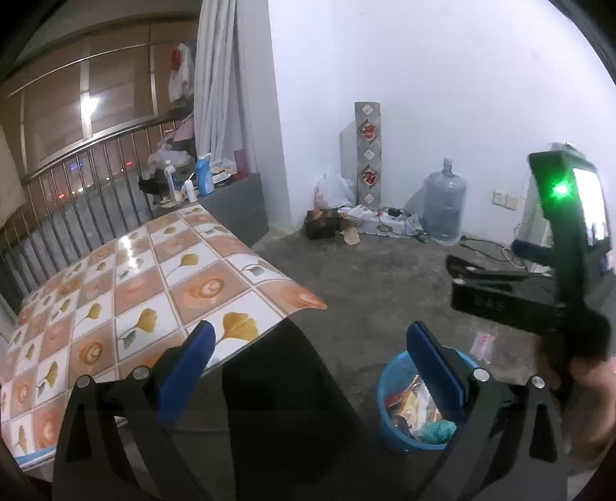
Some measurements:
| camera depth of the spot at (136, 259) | 36.8 cm |
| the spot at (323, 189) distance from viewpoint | 141.4 cm |
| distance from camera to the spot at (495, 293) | 10.5 cm |
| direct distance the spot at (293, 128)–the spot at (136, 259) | 112.8 cm |
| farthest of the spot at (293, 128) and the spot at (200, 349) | the spot at (293, 128) |
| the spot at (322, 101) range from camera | 127.5 cm |
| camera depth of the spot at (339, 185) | 142.2 cm |
